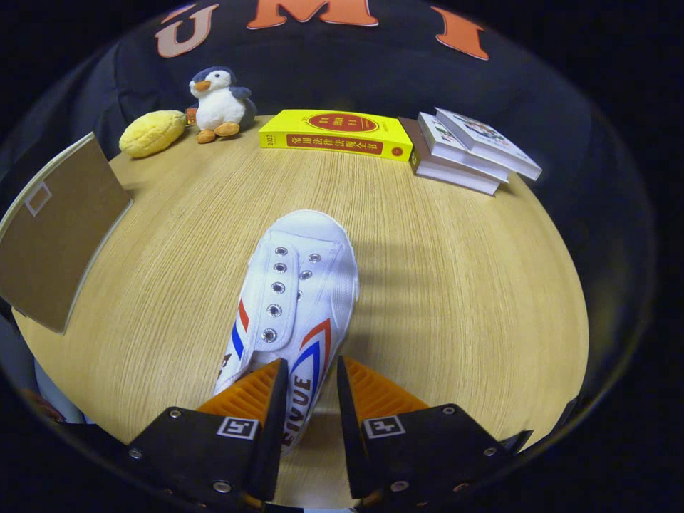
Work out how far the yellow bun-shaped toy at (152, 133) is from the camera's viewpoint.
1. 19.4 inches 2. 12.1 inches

2

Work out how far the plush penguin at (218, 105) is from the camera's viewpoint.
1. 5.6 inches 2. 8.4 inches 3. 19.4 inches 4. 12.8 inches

4

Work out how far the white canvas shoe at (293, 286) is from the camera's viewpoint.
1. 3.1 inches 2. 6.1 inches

2

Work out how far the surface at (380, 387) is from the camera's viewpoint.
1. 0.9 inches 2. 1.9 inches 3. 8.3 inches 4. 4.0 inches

4

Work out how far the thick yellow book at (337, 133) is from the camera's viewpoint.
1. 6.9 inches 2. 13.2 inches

2

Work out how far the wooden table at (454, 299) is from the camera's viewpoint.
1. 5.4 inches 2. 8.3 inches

2

